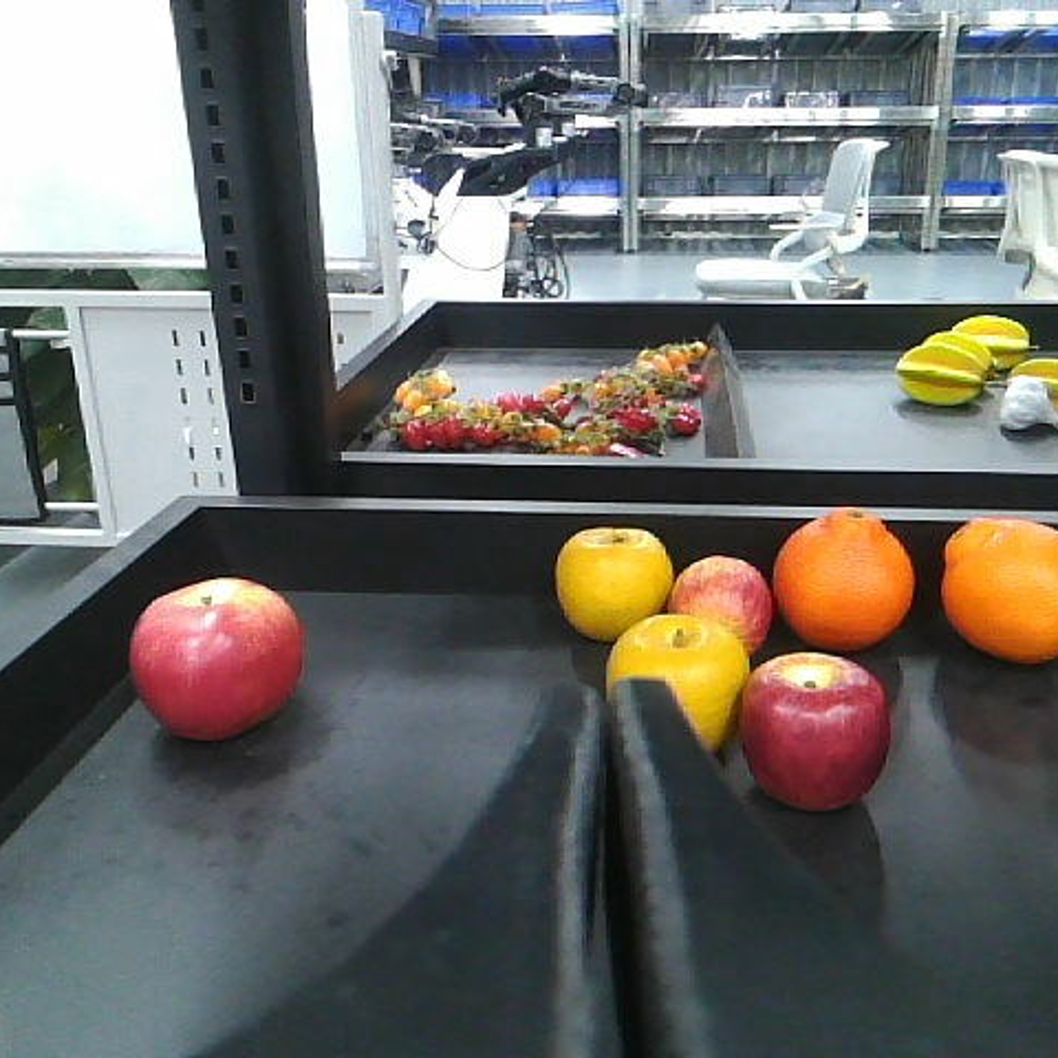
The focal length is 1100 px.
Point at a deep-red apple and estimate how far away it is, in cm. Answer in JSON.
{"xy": [217, 644], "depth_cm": 61.9}
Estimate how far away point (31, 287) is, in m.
1.58
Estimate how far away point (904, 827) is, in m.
0.57
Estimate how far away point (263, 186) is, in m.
0.80
